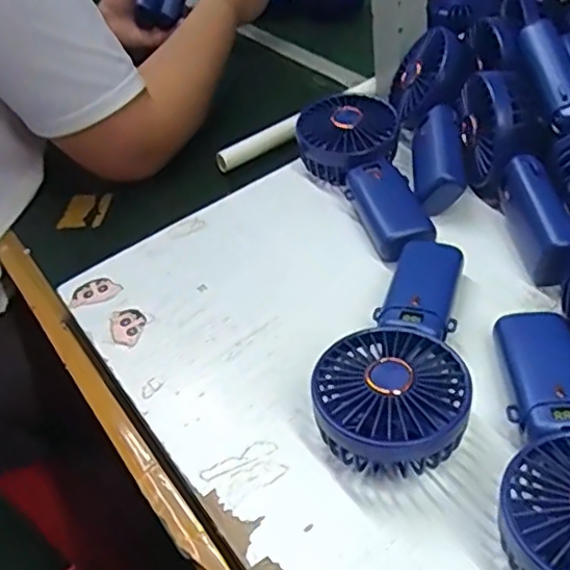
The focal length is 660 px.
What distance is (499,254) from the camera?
49.4 cm

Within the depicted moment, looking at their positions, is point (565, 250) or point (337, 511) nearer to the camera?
point (337, 511)

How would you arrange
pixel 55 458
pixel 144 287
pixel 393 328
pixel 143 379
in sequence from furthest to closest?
pixel 55 458
pixel 144 287
pixel 143 379
pixel 393 328

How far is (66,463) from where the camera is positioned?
33.33 inches

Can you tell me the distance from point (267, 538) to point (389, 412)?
94 millimetres

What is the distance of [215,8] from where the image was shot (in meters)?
0.764

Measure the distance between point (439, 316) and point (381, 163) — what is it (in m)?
0.180

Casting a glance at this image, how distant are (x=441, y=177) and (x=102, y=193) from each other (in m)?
0.344

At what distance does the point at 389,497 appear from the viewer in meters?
0.360

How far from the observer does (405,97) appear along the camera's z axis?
596 millimetres

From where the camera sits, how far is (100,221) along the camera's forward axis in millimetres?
642

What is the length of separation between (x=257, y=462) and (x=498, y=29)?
1.386ft

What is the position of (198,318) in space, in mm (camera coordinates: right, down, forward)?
(-64, 25, 479)

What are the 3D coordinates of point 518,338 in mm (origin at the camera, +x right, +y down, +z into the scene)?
(142, 33, 400)

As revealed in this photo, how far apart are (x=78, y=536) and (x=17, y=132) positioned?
60.8 cm

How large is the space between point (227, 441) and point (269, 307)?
0.375 ft

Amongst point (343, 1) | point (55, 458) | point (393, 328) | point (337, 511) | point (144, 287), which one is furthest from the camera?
point (343, 1)

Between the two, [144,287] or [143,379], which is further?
[144,287]

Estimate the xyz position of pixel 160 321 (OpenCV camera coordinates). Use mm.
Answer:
(-92, 27, 485)

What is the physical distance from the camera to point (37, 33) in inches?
22.21

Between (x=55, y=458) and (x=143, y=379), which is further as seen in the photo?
(x=55, y=458)

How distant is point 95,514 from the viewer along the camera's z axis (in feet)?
3.066

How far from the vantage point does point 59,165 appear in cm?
68.6
